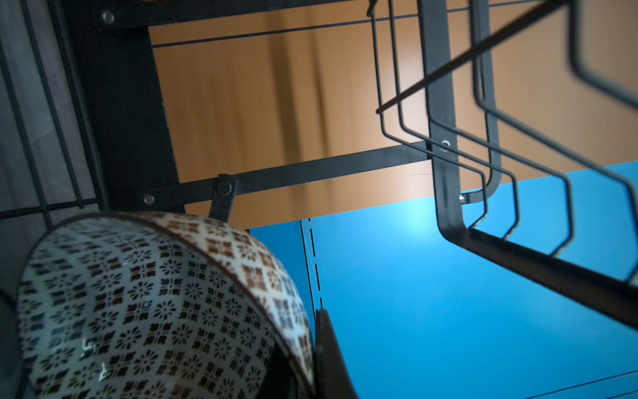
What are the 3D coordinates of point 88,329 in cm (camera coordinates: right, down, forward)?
(-9.7, 5.5, 9.7)

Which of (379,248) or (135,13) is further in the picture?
(379,248)

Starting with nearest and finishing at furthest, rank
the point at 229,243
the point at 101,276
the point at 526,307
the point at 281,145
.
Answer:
the point at 229,243
the point at 101,276
the point at 281,145
the point at 526,307

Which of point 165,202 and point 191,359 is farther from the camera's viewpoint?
point 165,202

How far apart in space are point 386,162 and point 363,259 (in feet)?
0.596

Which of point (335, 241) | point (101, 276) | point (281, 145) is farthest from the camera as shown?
point (335, 241)

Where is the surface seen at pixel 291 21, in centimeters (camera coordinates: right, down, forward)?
(-2.2, -18.0, 25.1)

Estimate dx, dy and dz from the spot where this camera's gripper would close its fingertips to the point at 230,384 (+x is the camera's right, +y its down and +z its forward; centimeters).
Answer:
(-3.6, 3.2, 0.9)

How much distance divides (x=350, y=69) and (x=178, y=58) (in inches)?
7.51

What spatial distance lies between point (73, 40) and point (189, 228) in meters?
0.147

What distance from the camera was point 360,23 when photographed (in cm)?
25.8

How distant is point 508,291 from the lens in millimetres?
319

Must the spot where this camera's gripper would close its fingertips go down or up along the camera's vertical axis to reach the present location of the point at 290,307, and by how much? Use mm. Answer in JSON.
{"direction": "up", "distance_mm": 17}

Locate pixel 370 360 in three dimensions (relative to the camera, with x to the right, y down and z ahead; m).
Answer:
(0.082, 0.219, 0.313)

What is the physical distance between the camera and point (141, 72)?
131 millimetres

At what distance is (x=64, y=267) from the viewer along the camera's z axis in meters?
0.085

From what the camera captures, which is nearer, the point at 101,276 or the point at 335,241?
the point at 101,276

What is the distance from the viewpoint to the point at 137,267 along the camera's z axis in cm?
9.9

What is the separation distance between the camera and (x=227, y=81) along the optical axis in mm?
251

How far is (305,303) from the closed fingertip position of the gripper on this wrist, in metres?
0.216

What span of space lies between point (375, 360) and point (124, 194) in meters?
0.348

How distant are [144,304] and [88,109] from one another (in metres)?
0.111

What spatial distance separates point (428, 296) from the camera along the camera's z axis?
0.309 m

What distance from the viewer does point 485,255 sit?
11.7 centimetres

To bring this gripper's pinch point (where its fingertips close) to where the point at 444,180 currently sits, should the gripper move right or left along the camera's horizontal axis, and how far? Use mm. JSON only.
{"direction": "right", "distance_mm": 87}

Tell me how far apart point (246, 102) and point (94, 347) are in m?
0.225

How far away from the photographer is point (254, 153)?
0.262 meters
